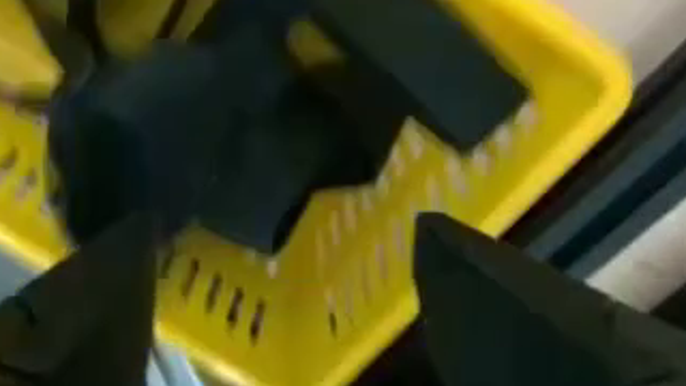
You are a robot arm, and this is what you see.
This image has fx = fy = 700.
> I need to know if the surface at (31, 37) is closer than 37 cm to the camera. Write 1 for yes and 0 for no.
1
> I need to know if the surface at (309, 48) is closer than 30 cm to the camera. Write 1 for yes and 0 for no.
1
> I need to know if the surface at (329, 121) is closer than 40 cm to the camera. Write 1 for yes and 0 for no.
1
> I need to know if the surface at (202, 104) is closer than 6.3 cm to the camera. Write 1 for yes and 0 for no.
0
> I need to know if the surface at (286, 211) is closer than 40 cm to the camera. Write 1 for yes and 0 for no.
1
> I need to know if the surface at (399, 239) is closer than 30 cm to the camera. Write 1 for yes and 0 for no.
1
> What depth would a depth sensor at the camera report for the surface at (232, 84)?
About 15.6 cm.
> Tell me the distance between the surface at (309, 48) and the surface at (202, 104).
About 4.2 cm.
